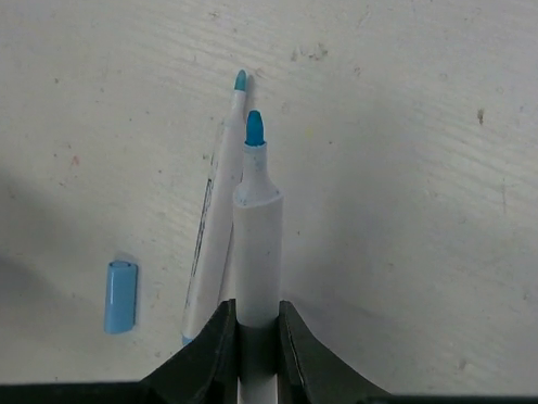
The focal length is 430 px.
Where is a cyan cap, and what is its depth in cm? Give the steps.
Pixel: (120, 286)
Edge pixels: (118, 332), (123, 260)
Apparent size = √((123 − 118)² + (332 − 260)²) = 72 px
True size ≈ 3.2 cm
Distance from the camera = focal length × true size ÷ apparent size = 430 × 3.2 ÷ 72 = 19.1 cm
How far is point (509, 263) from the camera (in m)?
0.150
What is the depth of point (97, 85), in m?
0.178
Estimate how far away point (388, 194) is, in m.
0.156
